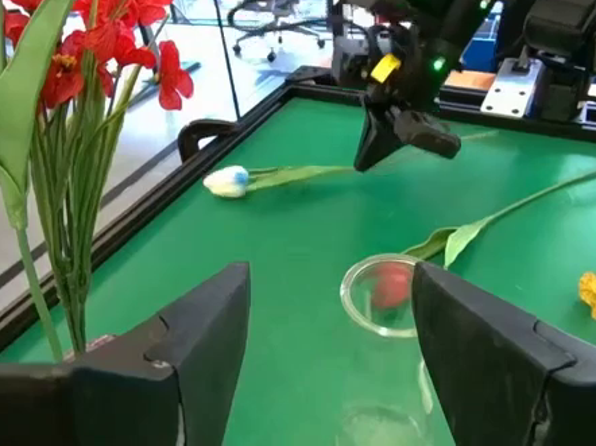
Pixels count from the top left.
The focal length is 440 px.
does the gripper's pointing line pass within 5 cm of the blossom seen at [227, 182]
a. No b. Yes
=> a. No
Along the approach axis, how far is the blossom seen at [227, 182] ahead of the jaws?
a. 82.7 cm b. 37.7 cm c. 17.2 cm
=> b. 37.7 cm
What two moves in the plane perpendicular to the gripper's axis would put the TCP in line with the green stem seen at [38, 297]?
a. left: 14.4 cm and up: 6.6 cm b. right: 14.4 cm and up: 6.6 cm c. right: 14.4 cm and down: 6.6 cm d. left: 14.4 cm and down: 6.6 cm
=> d. left: 14.4 cm and down: 6.6 cm
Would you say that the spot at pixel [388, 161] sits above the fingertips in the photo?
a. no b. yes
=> b. yes
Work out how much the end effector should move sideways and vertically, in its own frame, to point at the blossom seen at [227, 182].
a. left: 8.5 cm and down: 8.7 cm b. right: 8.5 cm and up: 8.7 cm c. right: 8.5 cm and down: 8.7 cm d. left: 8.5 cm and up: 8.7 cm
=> a. left: 8.5 cm and down: 8.7 cm
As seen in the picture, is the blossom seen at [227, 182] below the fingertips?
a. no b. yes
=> a. no
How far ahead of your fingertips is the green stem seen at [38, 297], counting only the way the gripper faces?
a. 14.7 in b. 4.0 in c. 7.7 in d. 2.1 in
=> b. 4.0 in
